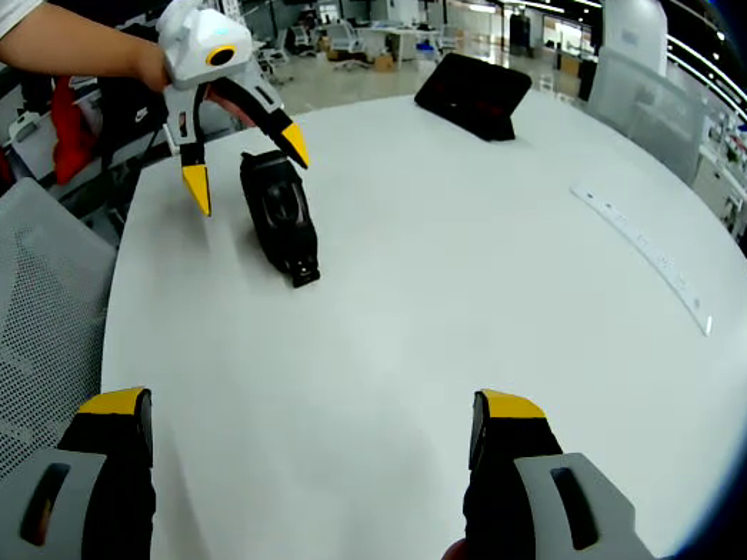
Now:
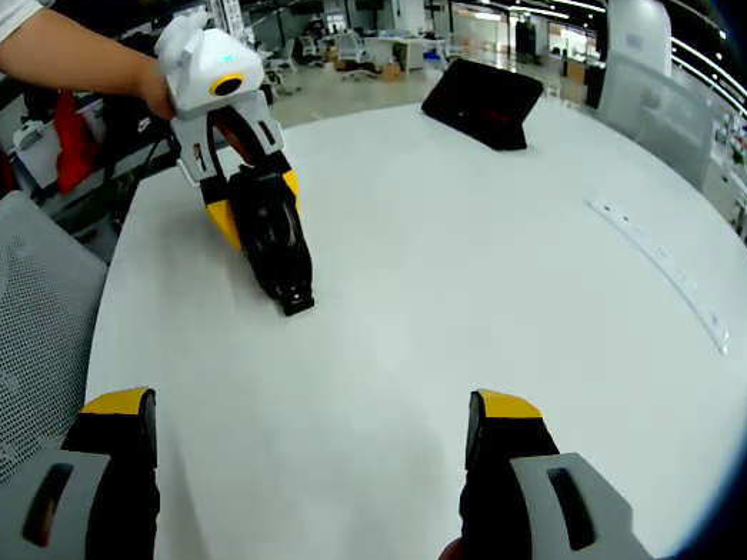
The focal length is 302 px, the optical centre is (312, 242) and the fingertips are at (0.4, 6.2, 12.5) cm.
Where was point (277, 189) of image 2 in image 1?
[286, 174]
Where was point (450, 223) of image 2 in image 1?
[443, 207]
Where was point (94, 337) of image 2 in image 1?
[108, 320]
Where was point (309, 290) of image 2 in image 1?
[315, 264]
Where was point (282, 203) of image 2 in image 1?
[291, 184]
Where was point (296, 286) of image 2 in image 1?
[302, 261]
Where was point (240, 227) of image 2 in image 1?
[250, 206]
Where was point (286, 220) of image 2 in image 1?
[295, 200]
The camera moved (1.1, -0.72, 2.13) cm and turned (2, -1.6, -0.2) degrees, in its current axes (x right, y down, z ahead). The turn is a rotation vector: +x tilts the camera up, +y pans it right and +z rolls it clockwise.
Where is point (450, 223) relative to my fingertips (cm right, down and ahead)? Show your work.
Same point in image 1: (443, 207)
Lens distortion: small
Without the rotation = (443, 207) rotated by (-2, 1.6, 0.2) degrees = (453, 218)
Parallax in y = 218 − 223 = -5 px, too small to triangulate
Estimated depth ≈ 27.7 cm
Right of the camera ≈ 13.7 cm
Down from the camera ≈ -1.9 cm
From the fingertips = (right, down, depth) − fingertips = (13.7, -1.9, 27.7) − (0.4, 6.2, 12.5) = (13.3, -8.1, 15.2) cm
Between the fingers? no
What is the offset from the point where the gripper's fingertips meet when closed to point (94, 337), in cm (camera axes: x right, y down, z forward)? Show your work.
Same point in image 1: (108, 320)
Lens distortion: too large to triangulate
Estimated depth ≈ 22.2 cm
Right of the camera ≈ -20.6 cm
Down from the camera ≈ 9.0 cm
From the fingertips = (right, down, depth) − fingertips = (-20.6, 9.0, 22.2) − (0.4, 6.2, 12.5) = (-21.0, 2.8, 9.7) cm
Between the fingers? no
